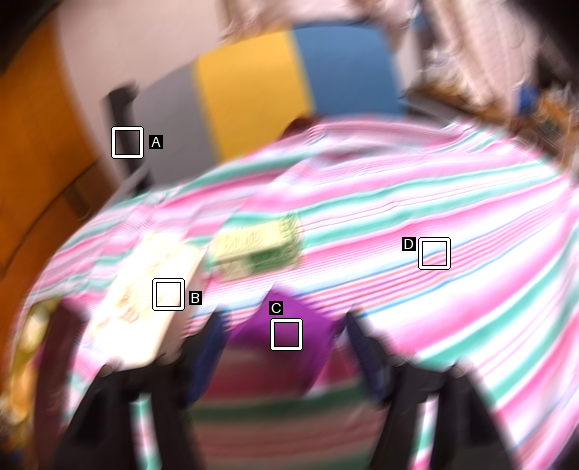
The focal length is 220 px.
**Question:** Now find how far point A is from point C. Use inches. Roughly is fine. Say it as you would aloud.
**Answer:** Forty-six inches

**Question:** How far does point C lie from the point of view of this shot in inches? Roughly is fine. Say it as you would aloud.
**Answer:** Five inches

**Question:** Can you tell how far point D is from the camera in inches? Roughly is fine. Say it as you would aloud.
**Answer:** Six inches

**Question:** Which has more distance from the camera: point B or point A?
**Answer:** Point A

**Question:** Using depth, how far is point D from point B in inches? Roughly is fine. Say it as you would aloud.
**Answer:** Eight inches

